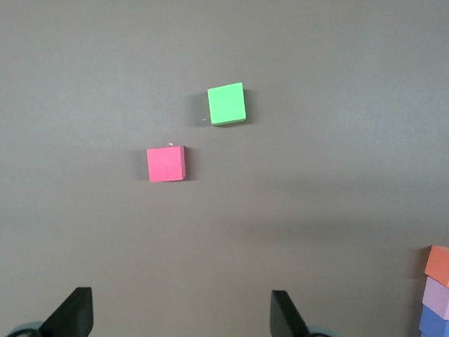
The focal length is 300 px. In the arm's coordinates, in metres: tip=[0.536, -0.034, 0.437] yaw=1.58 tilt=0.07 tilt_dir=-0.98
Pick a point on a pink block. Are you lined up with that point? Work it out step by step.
Pink block: at (166, 160)
Going straight down, the gripper lands at: (208, 194)
Offset right in the image ≈ -0.072 m
Offset up in the image ≈ 0.070 m
Image right, in the arm's axes = (cos(yaw), sin(yaw)) = (cos(1.58), sin(1.58)) = (-0.009, 1.000)
Image up, in the arm's axes = (-sin(yaw), cos(yaw)) = (-1.000, -0.009)
Move = offset right × image right + offset up × image up = -0.072 × (-0.009, 1.000) + 0.070 × (-1.000, -0.009) = (-0.069, -0.073) m
Goal = tip + move = (0.536, -0.034) + (-0.069, -0.073) = (0.467, -0.107) m
Length of the move = √((-0.069)² + (-0.073)²) = 0.100 m
Lined up (within 0.02 m)? 0.100 ≥ 0.02, so no
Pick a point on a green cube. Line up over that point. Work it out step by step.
Green cube: at (227, 109)
Going straight down, the gripper lands at: (208, 194)
Offset right in the image ≈ 0.035 m
Offset up in the image ≈ 0.156 m
Image right, in the arm's axes = (cos(yaw), sin(yaw)) = (cos(1.58), sin(1.58)) = (-0.009, 1.000)
Image up, in the arm's axes = (-sin(yaw), cos(yaw)) = (-1.000, -0.009)
Move = offset right × image right + offset up × image up = 0.035 × (-0.009, 1.000) + 0.156 × (-1.000, -0.009) = (-0.156, 0.034) m
Goal = tip + move = (0.536, -0.034) + (-0.156, 0.034) = (0.380, 0.000) m
Length of the move = √((-0.156)² + 0.034²) = 0.160 m
Lined up to begin with (within 0.02 m)? 0.160 ≥ 0.02, so no
